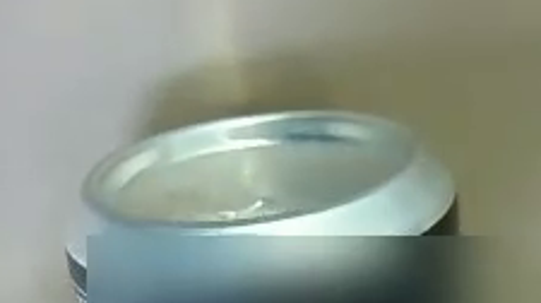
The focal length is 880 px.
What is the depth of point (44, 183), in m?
0.143
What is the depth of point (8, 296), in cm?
15.3
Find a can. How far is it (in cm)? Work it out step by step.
Position in the image: (265, 179)
Opposite edges: (88, 220), (431, 157)
Span in the image = sqrt((431 - 88)^2 + (220 - 157)^2) = 349 px
Actual span: about 4.4 cm
Depth = focal length * actual span / span in the image = 880 * 4.4 / 349 = 11.1 cm
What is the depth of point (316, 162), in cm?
11.5
